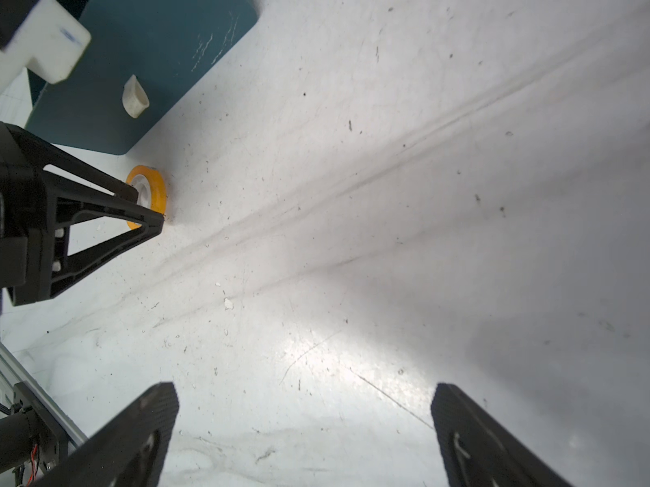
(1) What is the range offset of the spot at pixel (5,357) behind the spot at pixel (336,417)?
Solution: Around 31cm.
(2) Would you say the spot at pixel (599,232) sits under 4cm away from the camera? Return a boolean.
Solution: False
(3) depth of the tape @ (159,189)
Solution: Around 21cm.
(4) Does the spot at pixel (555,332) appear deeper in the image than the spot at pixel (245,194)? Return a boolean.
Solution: False
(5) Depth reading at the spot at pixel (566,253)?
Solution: Around 10cm.
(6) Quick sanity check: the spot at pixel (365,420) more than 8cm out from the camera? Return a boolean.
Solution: True
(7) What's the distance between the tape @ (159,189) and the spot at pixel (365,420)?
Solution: Around 21cm.
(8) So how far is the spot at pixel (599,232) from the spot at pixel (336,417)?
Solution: Around 13cm.
